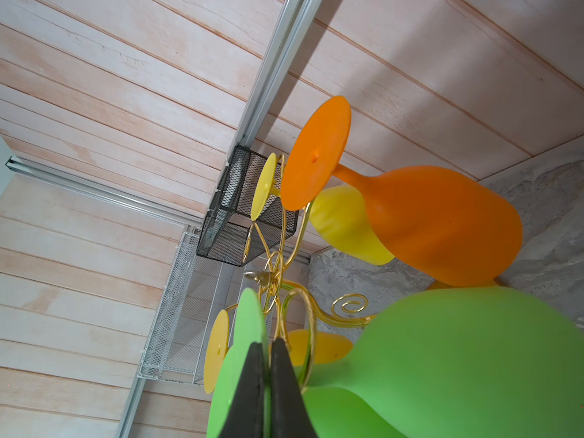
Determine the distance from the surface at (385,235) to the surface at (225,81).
about 31.5 cm

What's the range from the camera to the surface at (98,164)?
about 58.2 cm

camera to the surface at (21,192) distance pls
about 59.2 cm

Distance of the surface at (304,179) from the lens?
about 17.5 cm

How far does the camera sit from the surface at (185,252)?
about 68.2 cm

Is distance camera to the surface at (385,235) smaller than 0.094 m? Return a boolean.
false

